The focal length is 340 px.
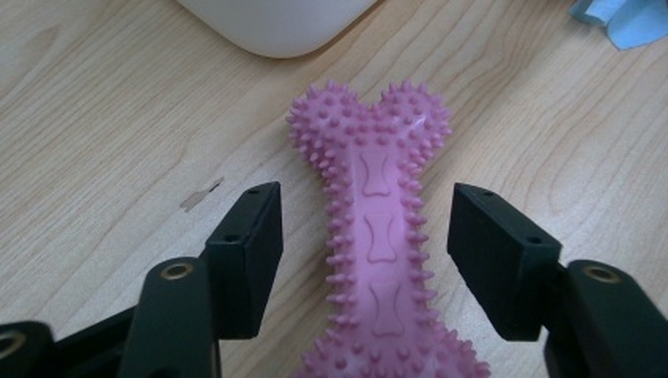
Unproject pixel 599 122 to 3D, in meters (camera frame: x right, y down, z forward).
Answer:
(0.116, -0.029, 0.148)

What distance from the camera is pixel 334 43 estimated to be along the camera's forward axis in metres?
0.16

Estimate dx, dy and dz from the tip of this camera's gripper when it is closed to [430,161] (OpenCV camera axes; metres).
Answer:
(0.031, -0.019, 0.029)

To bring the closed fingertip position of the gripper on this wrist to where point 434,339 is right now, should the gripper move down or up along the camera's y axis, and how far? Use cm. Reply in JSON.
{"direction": "down", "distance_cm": 2.9}

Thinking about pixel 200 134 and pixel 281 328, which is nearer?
pixel 281 328

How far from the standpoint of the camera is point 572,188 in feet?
0.46

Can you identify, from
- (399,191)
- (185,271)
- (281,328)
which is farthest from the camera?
(281,328)

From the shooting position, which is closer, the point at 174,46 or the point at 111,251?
the point at 111,251

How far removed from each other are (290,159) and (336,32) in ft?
0.19

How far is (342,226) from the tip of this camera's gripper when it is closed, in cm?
2.1

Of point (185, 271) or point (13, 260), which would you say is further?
point (13, 260)

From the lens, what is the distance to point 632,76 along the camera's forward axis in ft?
0.51

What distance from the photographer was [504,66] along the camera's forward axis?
156 mm

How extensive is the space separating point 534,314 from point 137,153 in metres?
0.15

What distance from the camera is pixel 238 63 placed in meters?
0.16

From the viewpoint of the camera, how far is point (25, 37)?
15.9 cm

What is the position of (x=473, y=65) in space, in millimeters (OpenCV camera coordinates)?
(64, -57, 157)

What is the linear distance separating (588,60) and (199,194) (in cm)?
18.4

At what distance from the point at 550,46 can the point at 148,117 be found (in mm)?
186

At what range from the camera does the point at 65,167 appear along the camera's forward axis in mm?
140

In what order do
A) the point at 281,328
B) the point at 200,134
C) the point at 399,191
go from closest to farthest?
the point at 399,191 < the point at 281,328 < the point at 200,134

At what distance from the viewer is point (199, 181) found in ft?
0.46

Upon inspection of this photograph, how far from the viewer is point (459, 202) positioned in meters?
0.09

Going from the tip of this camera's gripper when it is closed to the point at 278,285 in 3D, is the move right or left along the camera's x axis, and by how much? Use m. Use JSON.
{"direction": "left", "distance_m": 0.031}

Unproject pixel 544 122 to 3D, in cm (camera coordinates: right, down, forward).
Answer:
(9.1, -2.9, 14.8)

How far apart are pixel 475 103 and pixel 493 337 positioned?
0.10 m

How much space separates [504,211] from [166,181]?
0.12 m
